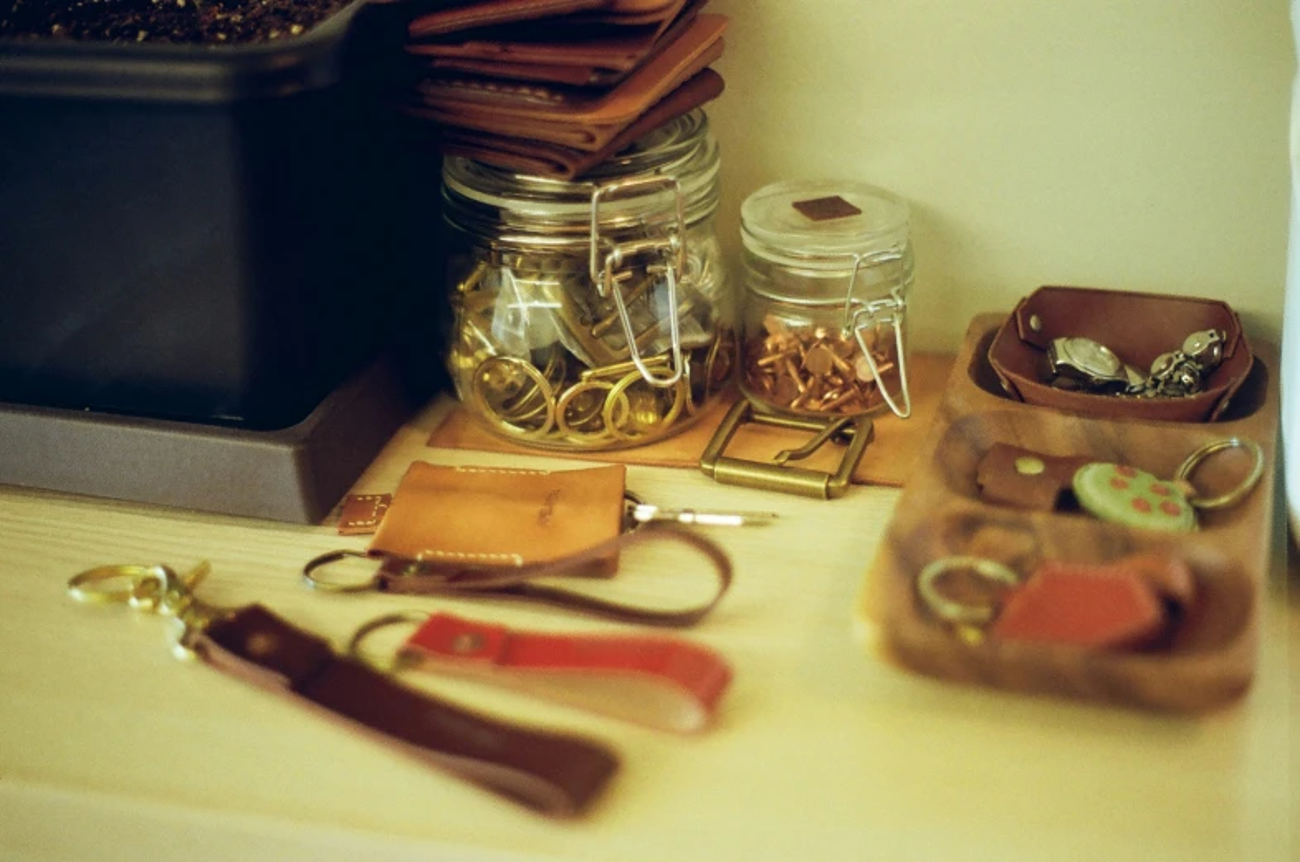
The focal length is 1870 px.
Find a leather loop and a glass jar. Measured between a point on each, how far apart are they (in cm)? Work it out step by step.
Leather loop: pixel (407, 715), depth ≈ 50.2 cm
Glass jar: pixel (592, 293), depth ≈ 61.4 cm
Difference across the image ≈ 13.0 cm
Depth difference = 61.4 − 50.2 = 11.2 cm
Total distance = √(difference across the image² + depth difference²) = √(13.0² + 11.2²) = 17.2 cm
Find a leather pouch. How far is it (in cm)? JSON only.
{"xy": [573, 105], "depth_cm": 57.2}
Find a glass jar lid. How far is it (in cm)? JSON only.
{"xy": [573, 199], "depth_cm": 60.2}
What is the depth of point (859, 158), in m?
0.658
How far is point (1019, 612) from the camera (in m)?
0.487
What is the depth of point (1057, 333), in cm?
62.6
